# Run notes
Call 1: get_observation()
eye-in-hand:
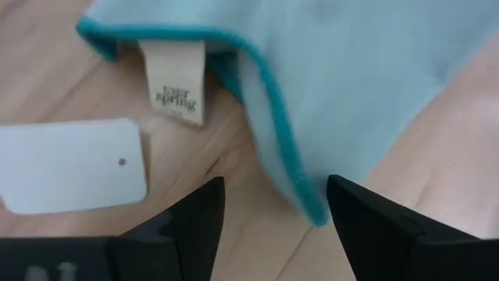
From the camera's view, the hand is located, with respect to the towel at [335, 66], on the left.
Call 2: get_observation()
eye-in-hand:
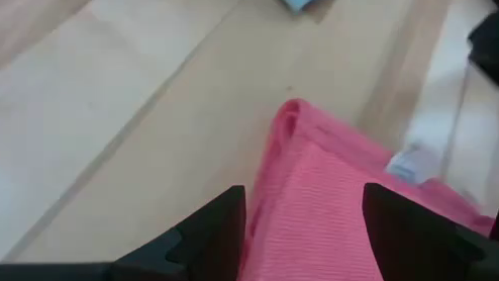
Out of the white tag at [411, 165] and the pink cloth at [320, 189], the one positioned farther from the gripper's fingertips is the white tag.
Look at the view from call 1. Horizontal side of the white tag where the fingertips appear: right
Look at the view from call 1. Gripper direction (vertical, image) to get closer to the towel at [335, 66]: up.
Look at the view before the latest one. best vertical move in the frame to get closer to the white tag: up
